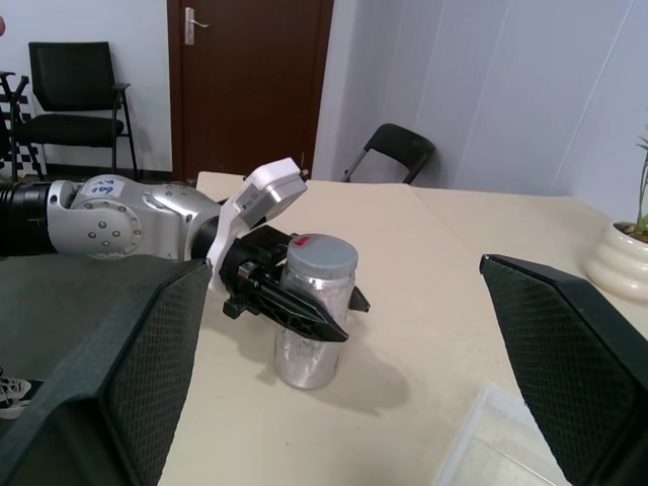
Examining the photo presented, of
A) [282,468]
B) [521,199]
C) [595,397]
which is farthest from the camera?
[521,199]

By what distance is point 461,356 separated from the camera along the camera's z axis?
38.2 cm

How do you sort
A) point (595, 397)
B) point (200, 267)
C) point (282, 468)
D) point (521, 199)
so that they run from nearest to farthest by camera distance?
point (595, 397)
point (200, 267)
point (282, 468)
point (521, 199)

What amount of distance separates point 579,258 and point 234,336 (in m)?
0.569

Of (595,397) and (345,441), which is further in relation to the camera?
(345,441)

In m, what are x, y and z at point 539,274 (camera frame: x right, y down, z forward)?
(0.044, 0.007, 0.079)

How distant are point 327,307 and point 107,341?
23.0 cm

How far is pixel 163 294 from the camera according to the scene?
0.074 meters

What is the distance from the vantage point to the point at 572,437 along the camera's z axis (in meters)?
0.069

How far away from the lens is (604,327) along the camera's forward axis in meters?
0.065

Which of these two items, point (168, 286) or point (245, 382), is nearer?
point (168, 286)

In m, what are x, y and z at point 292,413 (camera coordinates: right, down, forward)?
(-0.019, 0.128, 0.295)

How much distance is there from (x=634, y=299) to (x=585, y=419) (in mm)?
616

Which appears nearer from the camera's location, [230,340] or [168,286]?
[168,286]

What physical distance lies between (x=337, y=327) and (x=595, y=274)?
0.488 meters

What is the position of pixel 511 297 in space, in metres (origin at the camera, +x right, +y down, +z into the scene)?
(0.044, 0.013, 0.089)

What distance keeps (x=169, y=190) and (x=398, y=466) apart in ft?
0.868

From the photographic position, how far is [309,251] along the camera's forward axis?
28.2 cm

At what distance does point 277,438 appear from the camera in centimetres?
27.4

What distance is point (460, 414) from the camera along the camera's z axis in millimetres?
317

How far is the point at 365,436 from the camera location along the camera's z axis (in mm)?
287

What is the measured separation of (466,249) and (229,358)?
1.351 feet

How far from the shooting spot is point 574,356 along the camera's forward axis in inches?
2.68
